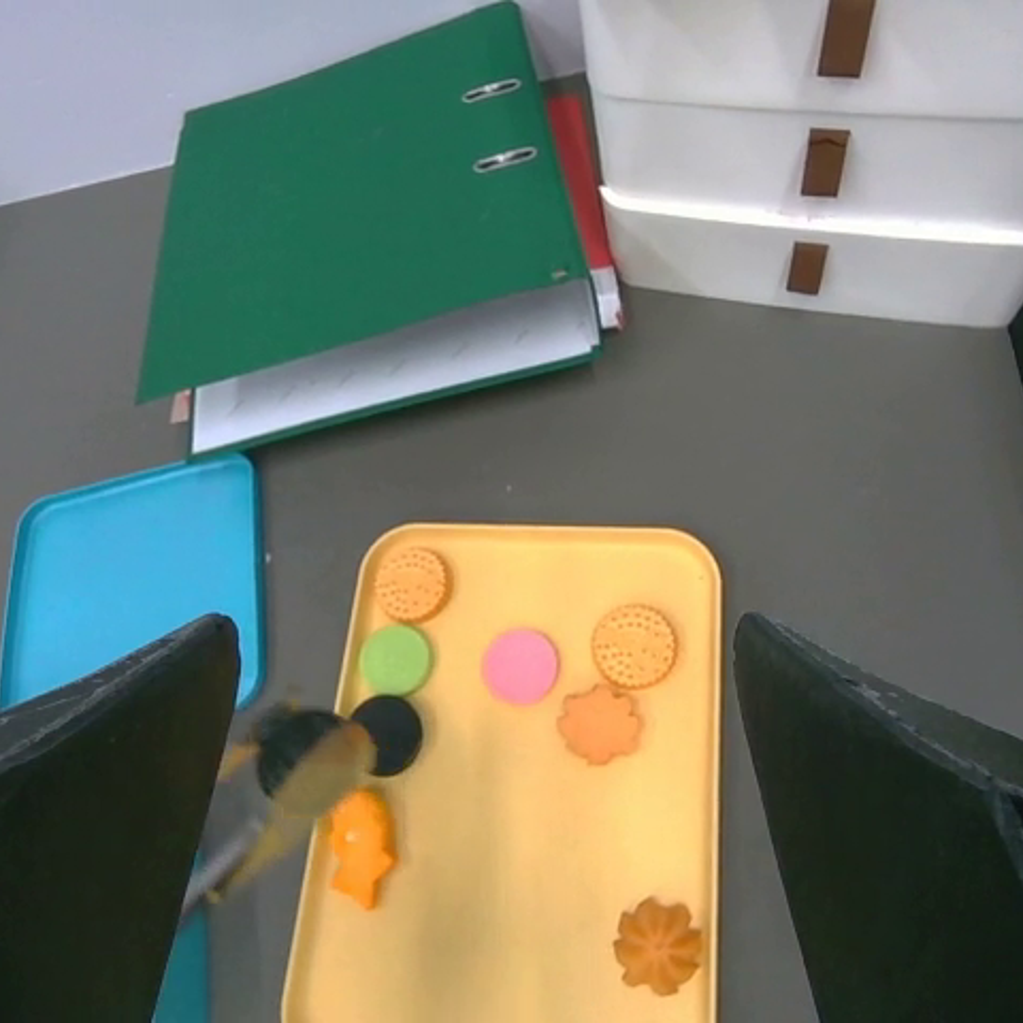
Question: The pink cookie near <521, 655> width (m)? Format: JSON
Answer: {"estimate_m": 0.044}

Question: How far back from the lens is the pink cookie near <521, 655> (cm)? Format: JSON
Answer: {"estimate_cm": 49.2}

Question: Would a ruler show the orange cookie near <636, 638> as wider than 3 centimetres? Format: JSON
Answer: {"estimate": true}

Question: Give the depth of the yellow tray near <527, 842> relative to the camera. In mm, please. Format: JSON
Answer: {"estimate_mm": 453}

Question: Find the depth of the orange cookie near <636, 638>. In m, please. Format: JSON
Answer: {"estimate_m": 0.478}

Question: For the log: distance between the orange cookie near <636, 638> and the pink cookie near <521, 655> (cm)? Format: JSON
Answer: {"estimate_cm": 6.8}

